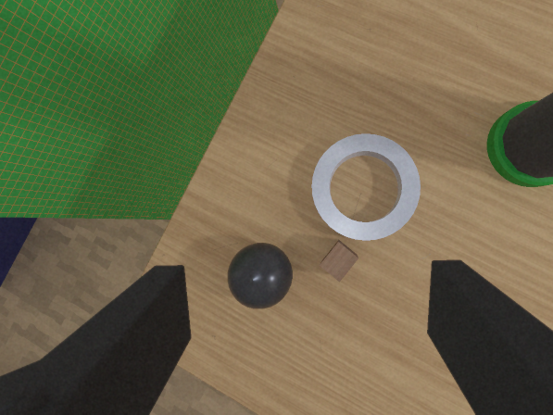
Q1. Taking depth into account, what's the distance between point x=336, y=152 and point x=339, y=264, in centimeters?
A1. 11.8 centimetres

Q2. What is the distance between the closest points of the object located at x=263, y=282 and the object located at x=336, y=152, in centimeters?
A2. 5.4 centimetres

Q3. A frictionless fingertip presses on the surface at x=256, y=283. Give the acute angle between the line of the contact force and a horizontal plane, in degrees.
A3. 81°

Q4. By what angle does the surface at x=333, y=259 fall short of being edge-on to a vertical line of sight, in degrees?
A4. 90°

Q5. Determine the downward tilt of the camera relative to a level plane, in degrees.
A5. 78°

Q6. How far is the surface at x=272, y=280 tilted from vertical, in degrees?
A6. 55°

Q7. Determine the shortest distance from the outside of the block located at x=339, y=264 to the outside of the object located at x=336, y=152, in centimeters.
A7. 0.7 centimetres

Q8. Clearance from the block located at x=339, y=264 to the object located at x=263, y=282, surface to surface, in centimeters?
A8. 3.0 centimetres

